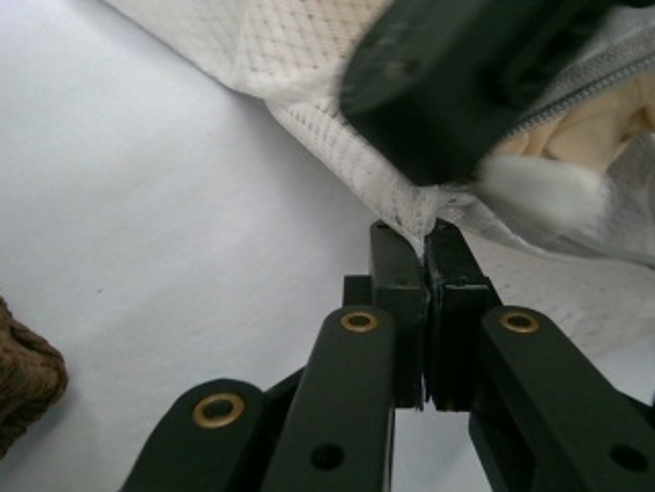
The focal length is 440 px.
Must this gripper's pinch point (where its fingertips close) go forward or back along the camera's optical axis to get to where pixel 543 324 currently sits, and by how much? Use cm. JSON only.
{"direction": "back", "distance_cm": 4.1}

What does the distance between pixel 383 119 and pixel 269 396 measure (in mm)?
46

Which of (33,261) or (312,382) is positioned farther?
(33,261)

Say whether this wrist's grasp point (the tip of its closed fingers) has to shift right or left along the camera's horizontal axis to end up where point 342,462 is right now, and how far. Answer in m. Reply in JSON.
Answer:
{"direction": "left", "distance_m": 0.018}

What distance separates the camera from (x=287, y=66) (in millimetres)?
167

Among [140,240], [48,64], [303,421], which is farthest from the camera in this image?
[48,64]

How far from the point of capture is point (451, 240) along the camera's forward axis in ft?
0.316

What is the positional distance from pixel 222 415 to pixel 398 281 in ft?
0.126

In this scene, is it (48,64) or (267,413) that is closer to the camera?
(267,413)

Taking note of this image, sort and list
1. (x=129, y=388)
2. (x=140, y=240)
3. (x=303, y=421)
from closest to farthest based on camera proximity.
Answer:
(x=303, y=421) < (x=129, y=388) < (x=140, y=240)

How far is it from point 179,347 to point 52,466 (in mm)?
45

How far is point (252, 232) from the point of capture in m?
0.173

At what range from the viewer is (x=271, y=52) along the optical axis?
172 mm

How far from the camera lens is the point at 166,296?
157mm

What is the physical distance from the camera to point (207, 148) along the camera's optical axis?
0.187 metres

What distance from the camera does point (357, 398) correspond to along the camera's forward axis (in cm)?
5.8

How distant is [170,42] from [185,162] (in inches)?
2.49

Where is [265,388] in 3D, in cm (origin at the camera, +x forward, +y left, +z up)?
(14.8, 2.0, -4.7)

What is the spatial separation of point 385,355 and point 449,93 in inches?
1.60

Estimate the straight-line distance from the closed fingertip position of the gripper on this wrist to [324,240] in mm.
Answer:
69

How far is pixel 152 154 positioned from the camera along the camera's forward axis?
0.181m

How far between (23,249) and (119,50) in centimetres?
9.9

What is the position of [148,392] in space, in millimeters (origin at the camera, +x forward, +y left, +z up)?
(143, 55, -46)

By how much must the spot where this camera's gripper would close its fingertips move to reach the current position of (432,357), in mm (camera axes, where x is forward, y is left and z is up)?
(-28, 0, -15)

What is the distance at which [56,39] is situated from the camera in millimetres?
199

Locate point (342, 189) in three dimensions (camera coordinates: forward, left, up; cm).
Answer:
(18.8, -0.7, 2.4)

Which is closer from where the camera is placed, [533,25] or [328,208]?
[533,25]
